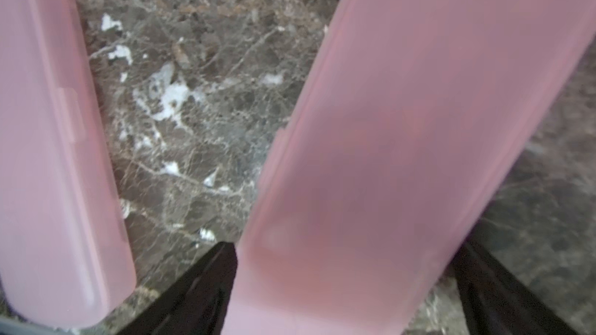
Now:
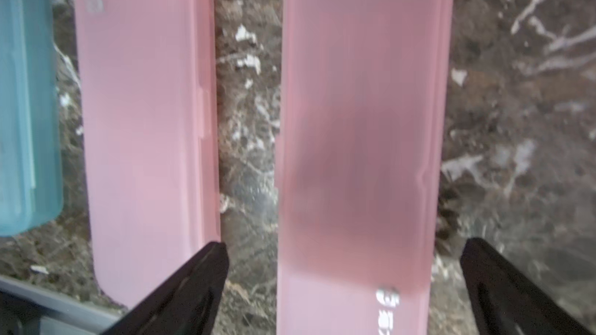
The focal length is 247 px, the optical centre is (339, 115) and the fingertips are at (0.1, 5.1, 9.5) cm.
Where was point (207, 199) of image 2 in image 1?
[101, 207]
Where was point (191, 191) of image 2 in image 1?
[72, 200]
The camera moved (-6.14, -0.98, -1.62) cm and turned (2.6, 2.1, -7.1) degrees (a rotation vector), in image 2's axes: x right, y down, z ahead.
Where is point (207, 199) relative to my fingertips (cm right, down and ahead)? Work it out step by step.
Match in image 1: (101, 207)
Lens distortion: small
Without the rotation = (101, 207) rotated by (-2.6, -2.1, 7.1) degrees = (68, 191)
Parallax in x = 68 - 207 = -139 px
Pixels from centre = 68 - 339 = -271 px
Depth = (focal length * move right - pixels from centre * move ahead) / parallax = (247 * (-6.14) - (-271) * (-1.62)) / (-139) = (-1516.58 - 439.02) / (-139) = -1955.6 / (-139) = 14.1 cm
Right of the camera ~ -7.5 cm
Down from the camera ~ 4.5 cm
Offset = (right, down, depth) - fingertips = (-7.5, 4.5, 14.1) - (0.1, 5.1, 9.5) = (-7.6, -0.6, 4.6) cm
If I closed now, would that point be between the fingertips? no
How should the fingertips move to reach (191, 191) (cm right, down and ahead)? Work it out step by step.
Match in image 1: (72, 200)
Lens distortion: small
Without the rotation = (72, 200) rotated by (-2.6, -2.1, 7.1) degrees = (38, 180)
Parallax in x = 38 - 191 = -153 px
Pixels from centre = 38 - 339 = -301 px
Depth = (focal length * move right - pixels from centre * move ahead) / parallax = (247 * (-6.14) - (-301) * (-1.62)) / (-153) = (-1516.58 - 487.62) / (-153) = -2004.2 / (-153) = 13.1 cm
Right of the camera ~ -7.9 cm
Down from the camera ~ 3.8 cm
Offset = (right, down, depth) - fingertips = (-7.9, 3.8, 13.1) - (0.1, 5.1, 9.5) = (-8.0, -1.3, 3.6) cm
If I closed now, would that point be between the fingertips? no
